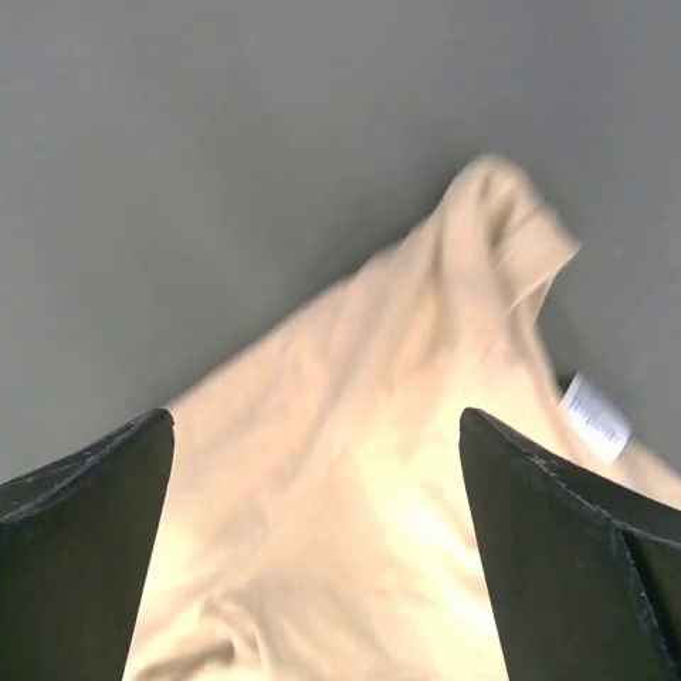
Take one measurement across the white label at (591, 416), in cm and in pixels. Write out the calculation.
Actual size ≈ 3.2 cm
Opposite edges: (566, 391), (623, 448)
Size in the image = √((623 - 566)² + (448 - 391)²) = 81 px
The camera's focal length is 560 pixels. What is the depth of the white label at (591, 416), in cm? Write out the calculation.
Depth = focal length × actual size / size in the image = 560 × 3.2 / 81 = 22.1 cm
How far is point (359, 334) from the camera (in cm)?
25.0
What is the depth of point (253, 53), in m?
0.263
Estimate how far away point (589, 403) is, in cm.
23.0
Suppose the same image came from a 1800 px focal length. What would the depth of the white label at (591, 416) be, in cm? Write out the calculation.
Depth = focal length × actual size / size in the image = 1800 × 3.2 / 81 = 71.1 cm
